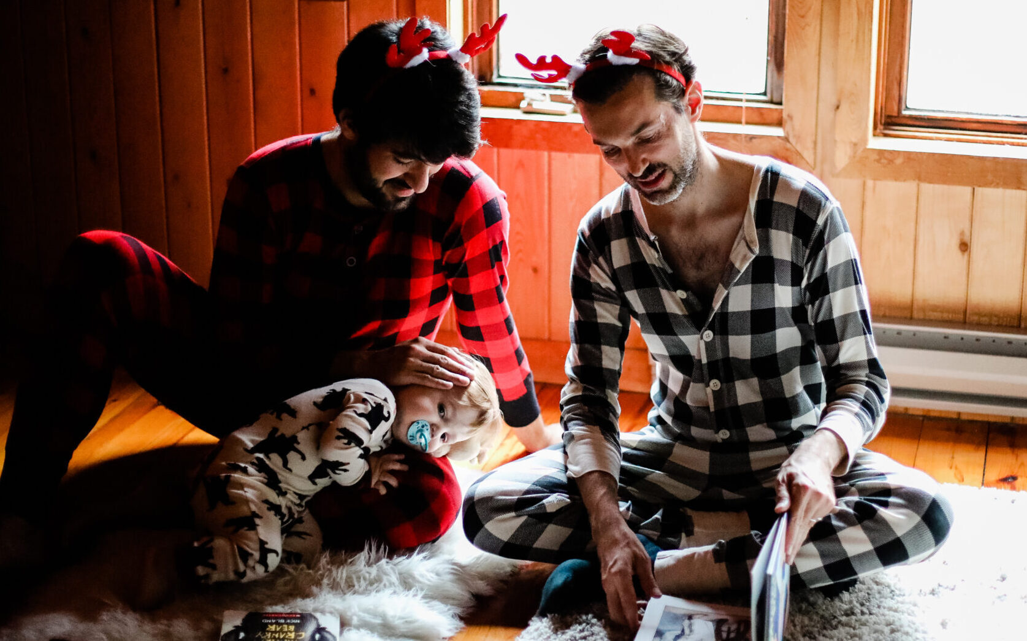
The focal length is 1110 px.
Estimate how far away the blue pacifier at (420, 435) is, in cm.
201.0
